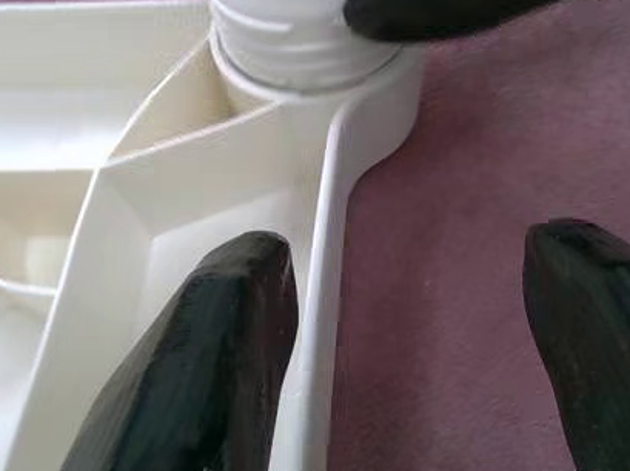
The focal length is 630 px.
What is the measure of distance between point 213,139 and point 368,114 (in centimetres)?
3.8

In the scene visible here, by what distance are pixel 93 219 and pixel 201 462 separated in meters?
0.11

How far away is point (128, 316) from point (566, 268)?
0.392 ft

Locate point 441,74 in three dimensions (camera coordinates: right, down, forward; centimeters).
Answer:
(3.6, -4.6, 17.4)

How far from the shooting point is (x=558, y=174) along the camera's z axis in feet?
0.51

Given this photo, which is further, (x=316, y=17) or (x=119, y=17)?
(x=119, y=17)

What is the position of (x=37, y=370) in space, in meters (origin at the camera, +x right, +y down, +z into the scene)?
(-0.058, 0.028, 0.137)

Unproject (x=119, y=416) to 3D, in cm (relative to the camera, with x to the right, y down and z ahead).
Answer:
(-1.8, 1.7, 6.1)

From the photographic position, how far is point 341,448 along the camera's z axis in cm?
13.4

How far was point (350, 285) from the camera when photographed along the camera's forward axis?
0.15m

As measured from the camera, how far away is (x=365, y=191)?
0.16 m

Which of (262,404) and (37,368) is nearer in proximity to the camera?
(262,404)

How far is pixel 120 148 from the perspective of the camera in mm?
155

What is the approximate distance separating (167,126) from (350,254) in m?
0.06

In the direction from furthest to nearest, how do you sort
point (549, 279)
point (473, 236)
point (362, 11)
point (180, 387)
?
point (473, 236) > point (362, 11) > point (549, 279) > point (180, 387)

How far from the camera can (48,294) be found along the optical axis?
15.2 centimetres

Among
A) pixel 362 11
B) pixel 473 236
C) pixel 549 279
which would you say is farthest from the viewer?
pixel 473 236

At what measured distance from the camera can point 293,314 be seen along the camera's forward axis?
0.12 metres

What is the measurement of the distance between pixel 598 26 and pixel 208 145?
0.382 feet

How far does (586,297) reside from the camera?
7.4 cm

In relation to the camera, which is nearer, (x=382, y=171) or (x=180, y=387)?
(x=180, y=387)

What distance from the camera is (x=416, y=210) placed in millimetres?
157

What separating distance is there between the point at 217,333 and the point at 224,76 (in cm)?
10.3
